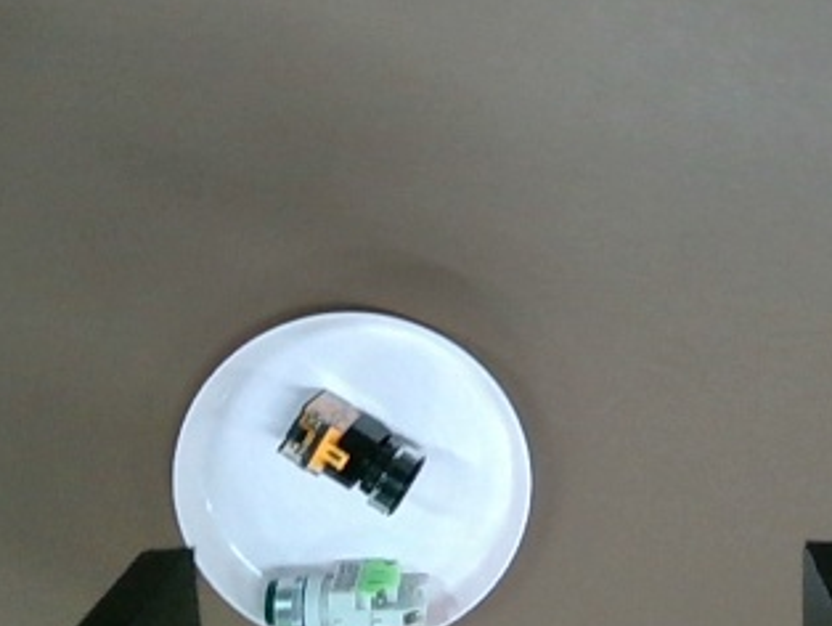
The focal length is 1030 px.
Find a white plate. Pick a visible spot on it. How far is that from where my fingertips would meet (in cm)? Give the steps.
Where the fingertips would meet: pixel (500, 563), depth ~ 16.4 cm
White plate: pixel (258, 515), depth ~ 54.6 cm
Forward = object depth - fingertip depth = 54.6 - 16.4 = 38.2 cm
Right of the fingertips ~ -15.5 cm
Down from the fingertips ~ 11.4 cm
Distance = sqrt(forward**2 + right**2 + down**2) = sqrt(38.2**2 + (-15.5)**2 + 11.4**2) = 42.8 cm
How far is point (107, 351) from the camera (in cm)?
53.1
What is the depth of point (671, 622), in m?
0.569
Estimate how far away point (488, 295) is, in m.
0.538
